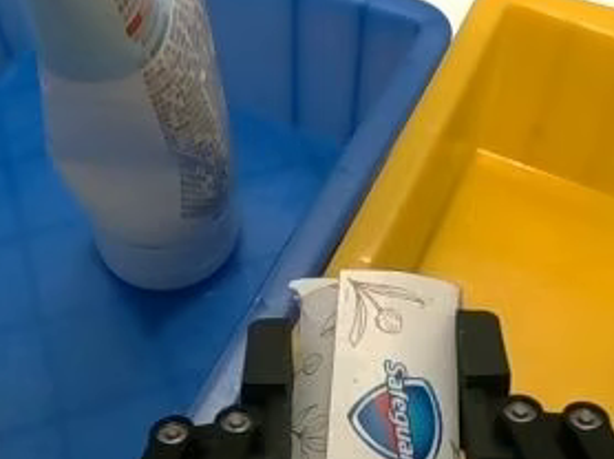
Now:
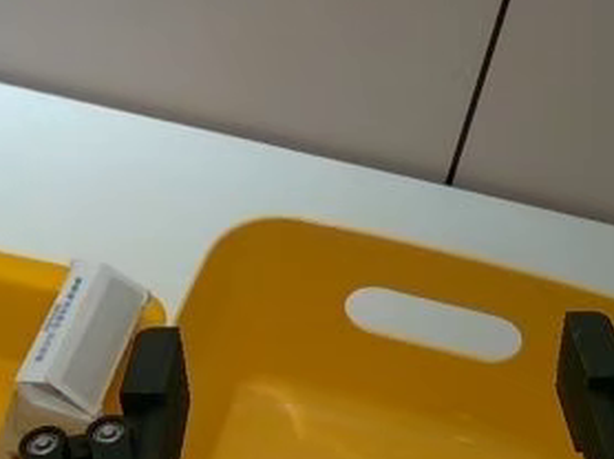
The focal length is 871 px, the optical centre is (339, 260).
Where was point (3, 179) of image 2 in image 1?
out of view
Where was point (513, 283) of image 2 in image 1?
out of view
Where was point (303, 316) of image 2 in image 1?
out of view
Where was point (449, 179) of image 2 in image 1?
out of view
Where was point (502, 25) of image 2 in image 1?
out of view
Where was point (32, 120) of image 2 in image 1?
out of view
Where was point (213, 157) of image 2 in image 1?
out of view
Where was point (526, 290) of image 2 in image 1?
out of view
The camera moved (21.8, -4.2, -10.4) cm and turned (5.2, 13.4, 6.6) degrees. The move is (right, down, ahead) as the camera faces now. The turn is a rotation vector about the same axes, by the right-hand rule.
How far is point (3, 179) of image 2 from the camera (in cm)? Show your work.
In image 1: out of view, so can't triangulate
Depth ≈ 51.2 cm
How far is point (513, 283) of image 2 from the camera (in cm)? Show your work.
In image 1: out of view, so can't triangulate
Depth ≈ 35.8 cm
